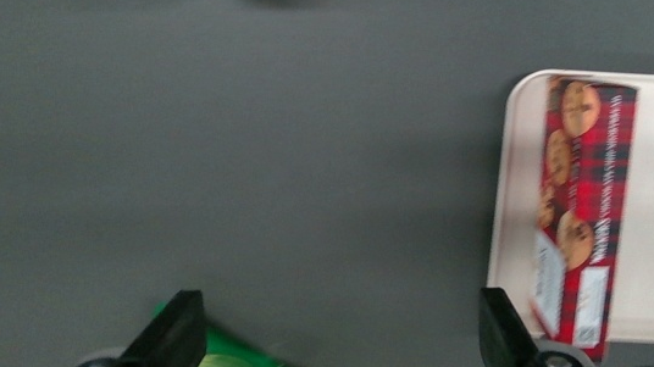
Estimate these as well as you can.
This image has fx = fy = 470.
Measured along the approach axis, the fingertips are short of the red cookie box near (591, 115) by 17.4cm.
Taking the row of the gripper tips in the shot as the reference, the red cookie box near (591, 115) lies above it.
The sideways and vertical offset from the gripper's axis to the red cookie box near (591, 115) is 16.5cm to the right and 4.1cm up.
